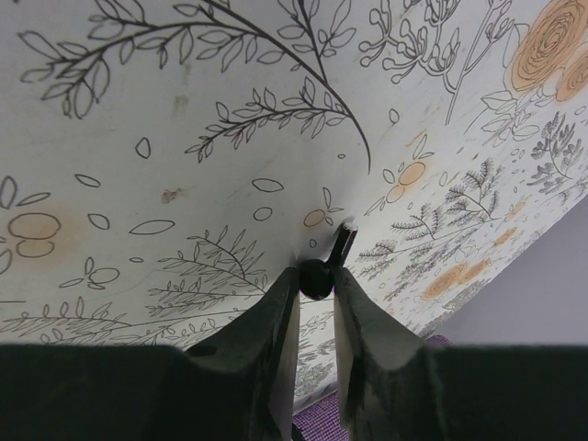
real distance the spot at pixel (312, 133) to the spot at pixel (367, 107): 2 centimeters
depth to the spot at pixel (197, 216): 11 centimeters
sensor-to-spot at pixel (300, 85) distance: 9 centimeters
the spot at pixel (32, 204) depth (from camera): 8 centimeters
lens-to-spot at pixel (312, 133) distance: 11 centimeters
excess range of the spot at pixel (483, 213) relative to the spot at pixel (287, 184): 10 centimeters
